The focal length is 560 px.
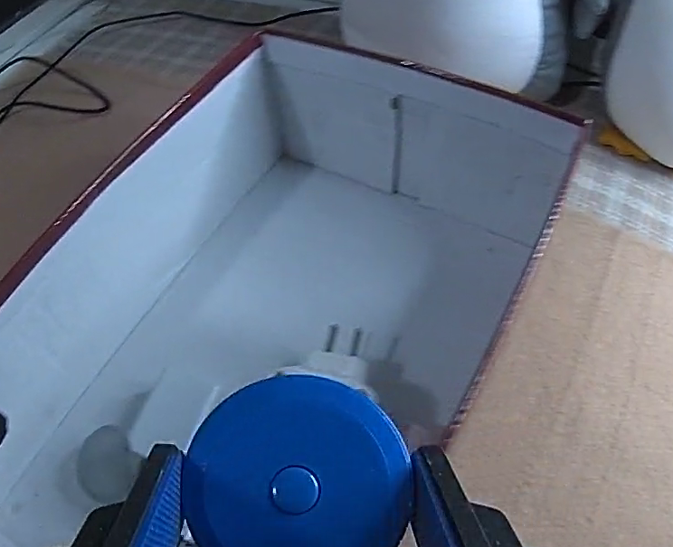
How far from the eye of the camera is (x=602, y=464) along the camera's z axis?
249 mm

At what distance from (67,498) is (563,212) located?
343 millimetres

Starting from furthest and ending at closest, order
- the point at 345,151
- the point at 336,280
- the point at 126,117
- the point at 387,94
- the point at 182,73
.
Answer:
the point at 182,73, the point at 126,117, the point at 345,151, the point at 336,280, the point at 387,94

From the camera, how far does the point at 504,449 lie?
25.9 centimetres

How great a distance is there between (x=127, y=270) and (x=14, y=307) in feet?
0.24

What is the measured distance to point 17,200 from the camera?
0.38 metres

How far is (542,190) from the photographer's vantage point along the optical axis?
0.29 metres

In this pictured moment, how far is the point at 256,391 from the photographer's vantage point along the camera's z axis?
0.12 meters

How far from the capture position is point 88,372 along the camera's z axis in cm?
28.4

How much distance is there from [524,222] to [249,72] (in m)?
0.18

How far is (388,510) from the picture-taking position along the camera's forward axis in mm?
107

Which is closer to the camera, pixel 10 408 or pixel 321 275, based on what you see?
pixel 10 408

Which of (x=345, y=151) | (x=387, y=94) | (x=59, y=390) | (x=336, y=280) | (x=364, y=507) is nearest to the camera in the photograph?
(x=364, y=507)

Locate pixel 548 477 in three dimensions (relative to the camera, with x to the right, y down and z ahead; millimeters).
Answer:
(106, 98, 248)

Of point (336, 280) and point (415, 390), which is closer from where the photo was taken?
point (415, 390)

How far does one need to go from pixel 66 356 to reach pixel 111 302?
3.8 centimetres

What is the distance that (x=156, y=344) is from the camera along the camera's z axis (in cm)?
30.1

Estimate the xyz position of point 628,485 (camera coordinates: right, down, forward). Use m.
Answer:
(0.151, 0.104, 0.241)

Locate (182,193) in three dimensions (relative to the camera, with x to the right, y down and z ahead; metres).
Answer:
(-0.085, -0.045, 0.300)

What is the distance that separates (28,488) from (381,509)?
236 millimetres

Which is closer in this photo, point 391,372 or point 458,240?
point 391,372

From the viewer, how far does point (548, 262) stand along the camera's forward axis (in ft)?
1.06

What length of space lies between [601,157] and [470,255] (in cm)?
15.2
